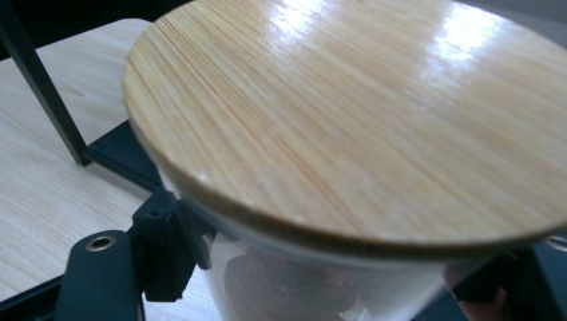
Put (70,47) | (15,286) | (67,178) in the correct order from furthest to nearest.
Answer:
(70,47), (67,178), (15,286)

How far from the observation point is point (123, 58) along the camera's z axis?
1.210 feet

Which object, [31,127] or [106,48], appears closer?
[31,127]

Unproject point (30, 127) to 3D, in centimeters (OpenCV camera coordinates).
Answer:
(-23.0, -3.0, 26.2)

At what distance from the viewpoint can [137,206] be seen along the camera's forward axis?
0.708 ft

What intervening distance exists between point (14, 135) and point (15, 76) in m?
0.11

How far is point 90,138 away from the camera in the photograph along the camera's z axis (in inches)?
10.26

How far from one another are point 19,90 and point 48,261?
0.22 m

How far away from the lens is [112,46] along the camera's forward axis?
0.39 metres

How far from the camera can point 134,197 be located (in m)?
0.22

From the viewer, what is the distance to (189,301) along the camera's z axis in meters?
0.17

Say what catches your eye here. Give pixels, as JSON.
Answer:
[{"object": "round wooden lid", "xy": [348, 113]}]

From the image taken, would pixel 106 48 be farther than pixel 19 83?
Yes

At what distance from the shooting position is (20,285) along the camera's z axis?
170 mm

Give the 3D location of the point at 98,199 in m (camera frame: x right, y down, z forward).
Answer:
(-0.138, 0.030, 0.216)

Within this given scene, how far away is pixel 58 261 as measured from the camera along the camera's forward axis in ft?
0.59

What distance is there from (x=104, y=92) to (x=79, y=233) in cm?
17.7

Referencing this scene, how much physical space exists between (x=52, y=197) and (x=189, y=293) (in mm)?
131
